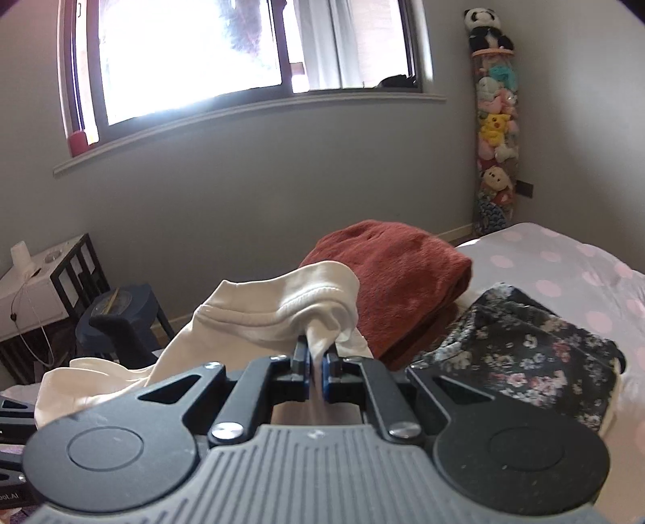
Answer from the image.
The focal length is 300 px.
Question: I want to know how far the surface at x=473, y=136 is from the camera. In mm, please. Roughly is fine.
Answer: approximately 1531mm

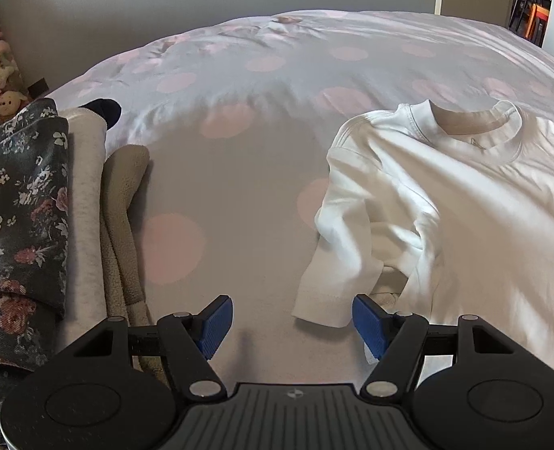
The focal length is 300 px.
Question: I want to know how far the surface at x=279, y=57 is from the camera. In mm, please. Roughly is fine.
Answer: approximately 471mm

